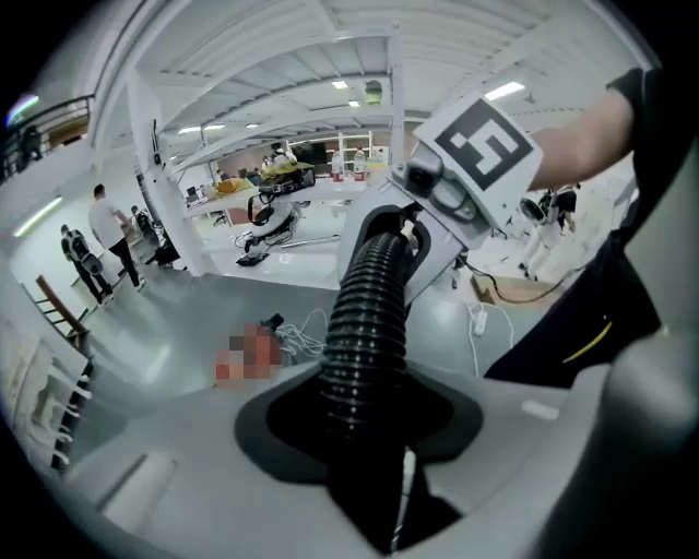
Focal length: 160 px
[request] The spot at pixel (x=316, y=156) or the spot at pixel (x=342, y=204), farther from camera?
[reply] the spot at pixel (x=316, y=156)
[request] nearer the camera? the spot at pixel (x=428, y=317) or the spot at pixel (x=238, y=215)
[reply] the spot at pixel (x=428, y=317)
[request] Who is nearer to the camera, the spot at pixel (x=481, y=212) or the spot at pixel (x=244, y=227)?
[reply] the spot at pixel (x=481, y=212)
[request] Tell me if the spot at pixel (x=209, y=228) is nearer to the camera than 2 metres. True or false?
[reply] false
